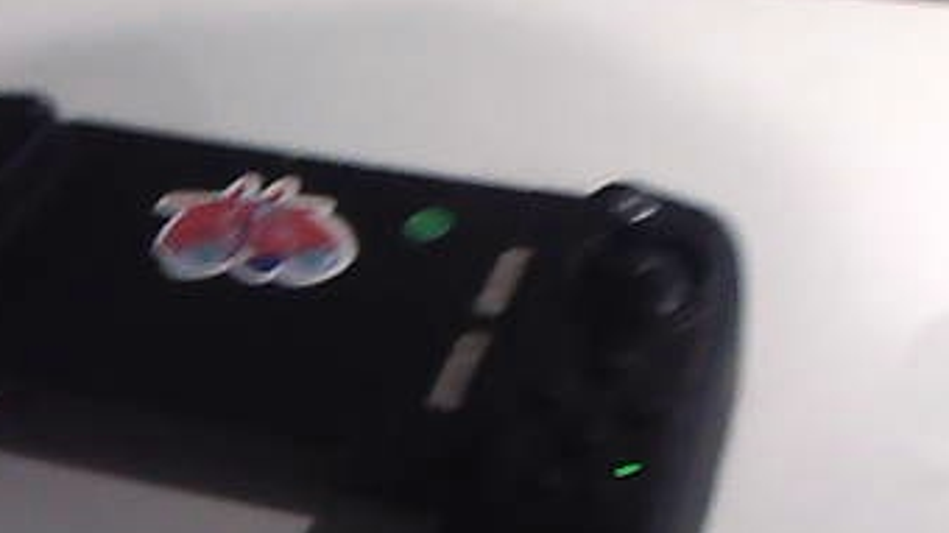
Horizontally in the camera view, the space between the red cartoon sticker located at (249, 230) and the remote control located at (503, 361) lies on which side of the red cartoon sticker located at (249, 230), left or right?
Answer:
right
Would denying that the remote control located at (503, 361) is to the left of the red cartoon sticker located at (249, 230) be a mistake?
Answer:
no
